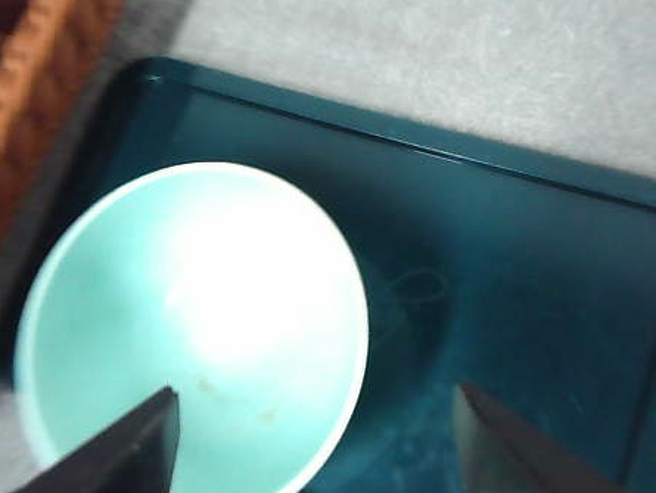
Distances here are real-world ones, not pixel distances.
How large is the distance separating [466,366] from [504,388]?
1.5 cm

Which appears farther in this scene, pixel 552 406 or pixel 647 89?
pixel 647 89

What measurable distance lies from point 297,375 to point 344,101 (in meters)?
0.120

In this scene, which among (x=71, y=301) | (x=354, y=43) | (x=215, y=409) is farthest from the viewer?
(x=354, y=43)

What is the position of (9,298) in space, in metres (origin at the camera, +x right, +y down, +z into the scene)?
(-0.145, 0.024, 0.300)

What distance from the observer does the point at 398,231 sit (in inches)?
10.58

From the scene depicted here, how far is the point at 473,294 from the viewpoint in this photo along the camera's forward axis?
0.840ft

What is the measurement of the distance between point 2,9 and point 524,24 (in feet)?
0.729

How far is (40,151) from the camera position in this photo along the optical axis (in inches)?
12.08

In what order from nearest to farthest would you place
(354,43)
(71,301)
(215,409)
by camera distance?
(71,301) < (215,409) < (354,43)

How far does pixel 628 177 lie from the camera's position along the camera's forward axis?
0.250m

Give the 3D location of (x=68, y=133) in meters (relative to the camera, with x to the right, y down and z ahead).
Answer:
(-0.125, -0.054, 0.318)

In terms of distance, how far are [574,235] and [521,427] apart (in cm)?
16.6

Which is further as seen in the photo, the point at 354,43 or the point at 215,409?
the point at 354,43

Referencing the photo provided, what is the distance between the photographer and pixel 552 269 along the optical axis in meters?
0.252

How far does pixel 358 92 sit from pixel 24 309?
178 mm

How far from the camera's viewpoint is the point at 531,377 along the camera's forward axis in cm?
24.4

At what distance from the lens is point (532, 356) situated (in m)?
0.246

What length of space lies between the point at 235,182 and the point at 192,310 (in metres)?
0.065

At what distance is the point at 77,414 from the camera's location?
0.760ft

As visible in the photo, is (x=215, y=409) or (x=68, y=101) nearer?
(x=215, y=409)

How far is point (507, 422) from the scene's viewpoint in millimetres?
104

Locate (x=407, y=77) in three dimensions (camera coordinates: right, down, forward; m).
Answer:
(0.034, -0.073, 0.288)
